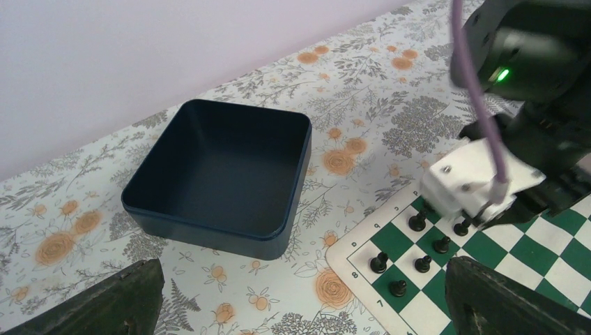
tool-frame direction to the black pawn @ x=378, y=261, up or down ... down
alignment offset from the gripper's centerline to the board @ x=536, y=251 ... 26.6 centimeters to the right / 15.7 centimeters down
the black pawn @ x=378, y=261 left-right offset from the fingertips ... 8.3 centimeters to the right
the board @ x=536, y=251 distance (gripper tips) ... 36.6 centimeters
